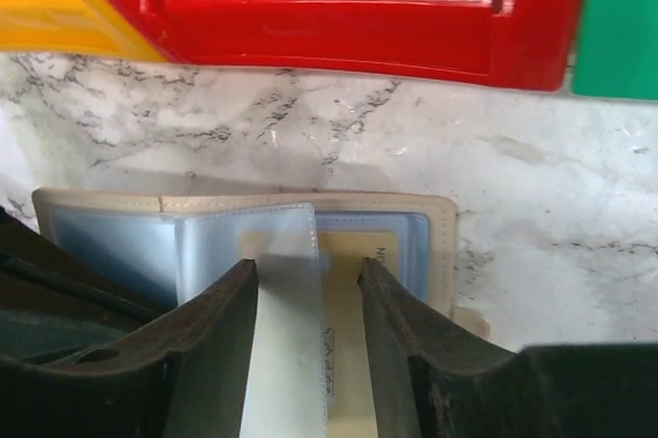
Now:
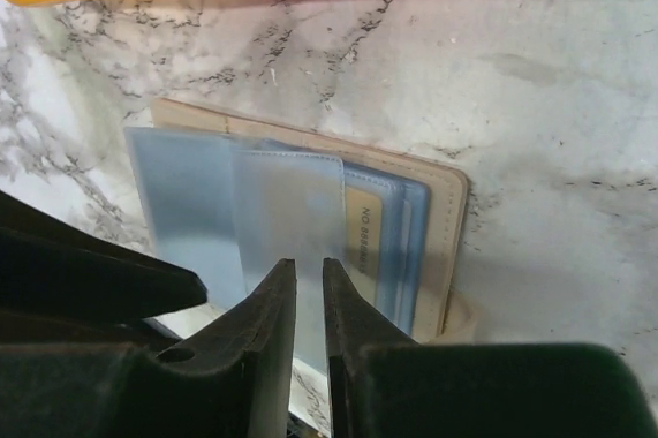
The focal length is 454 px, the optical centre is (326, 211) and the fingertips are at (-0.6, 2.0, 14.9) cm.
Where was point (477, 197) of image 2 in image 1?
[473, 254]
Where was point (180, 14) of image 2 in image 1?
[171, 71]
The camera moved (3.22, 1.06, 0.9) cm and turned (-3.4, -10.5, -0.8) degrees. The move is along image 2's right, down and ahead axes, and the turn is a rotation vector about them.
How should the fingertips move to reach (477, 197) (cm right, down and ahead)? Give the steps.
Same point in image 1: (473, 254)
Lens distortion: small
Without the rotation = (473, 254) rotated by (3.4, 10.5, 0.8) degrees = (571, 232)
Disparity in x = 571 - 477 = 94 px
Pixels from centre = 571 - 326 = 245 px
Depth = (focal length * move right - pixels from centre * move ahead) / disparity = (454 * 3.22 - 245 * 0.9) / 94 = (1461.88 - 220.5) / 94 = 1241.38 / 94 = 13.2 cm
Right of the camera = (x - centre x) * depth / focal length = (477 - 326) * 13.2 / 454 = 4.4 cm
Down from the camera = (y - centre y) * depth / focal length = (197 - 211) * 13.2 / 454 = -0.4 cm
Offset = (right, down, depth) - fingertips = (4.4, -0.4, 13.2) - (-0.6, 2.0, 14.9) = (5.0, -2.4, -1.7) cm
Between the fingers? no
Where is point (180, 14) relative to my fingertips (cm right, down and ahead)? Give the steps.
Same point in image 1: (171, 71)
Lens distortion: small
Without the rotation = (171, 71) rotated by (3.4, 10.5, 0.8) degrees = (259, 46)
Disparity in x = 259 - 180 = 79 px
Pixels from centre = 259 - 326 = -67 px
Depth = (focal length * move right - pixels from centre * move ahead) / disparity = (454 * 3.22 - (-67) * 0.9) / 79 = (1461.88 - (-60.3)) / 79 = 1522.18 / 79 = 19.3 cm
Right of the camera = (x - centre x) * depth / focal length = (180 - 326) * 19.3 / 454 = -6.2 cm
Down from the camera = (y - centre y) * depth / focal length = (14 - 211) * 19.3 / 454 = -8.4 cm
Offset = (right, down, depth) - fingertips = (-6.2, -8.4, 19.3) - (-0.6, 2.0, 14.9) = (-5.6, -10.4, 4.4) cm
Between the fingers? no
